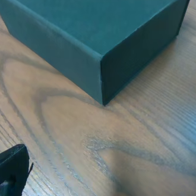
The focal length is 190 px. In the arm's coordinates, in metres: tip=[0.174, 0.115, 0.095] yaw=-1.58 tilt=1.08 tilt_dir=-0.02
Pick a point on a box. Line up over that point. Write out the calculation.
Box: at (94, 53)
Going straight down, the gripper lands at: (117, 195)
Error right in the image ≈ -0.022 m
Error up in the image ≈ 0.101 m
Image right, in the arm's axes = (cos(yaw), sin(yaw)) = (cos(-1.58), sin(-1.58)) = (-0.009, -1.000)
Image up, in the arm's axes = (-sin(yaw), cos(yaw)) = (1.000, -0.009)
Move = error right × image right + error up × image up = -0.022 × (-0.009, -1.000) + 0.101 × (1.000, -0.009) = (0.101, 0.021) m
Goal = tip + move = (0.174, 0.115) + (0.101, 0.021) = (0.275, 0.136) m
Length of the move = √(0.101² + 0.021²) = 0.103 m
Lined up already (within 0.02 m)? 0.103 ≥ 0.02, so no
